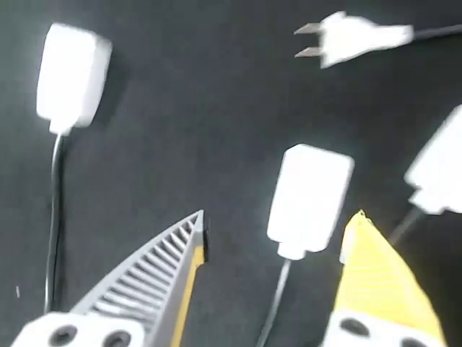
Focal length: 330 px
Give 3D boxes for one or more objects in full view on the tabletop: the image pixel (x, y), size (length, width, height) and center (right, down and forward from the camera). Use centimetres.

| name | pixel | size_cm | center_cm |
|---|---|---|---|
| white power adapter | [312, 183] | [6.0, 3.7, 1.8] | [4.2, 1.6, 18.1] |
| white power adapter | [74, 65] | [7.1, 4.0, 2.3] | [-9.7, -6.0, 19.9] |

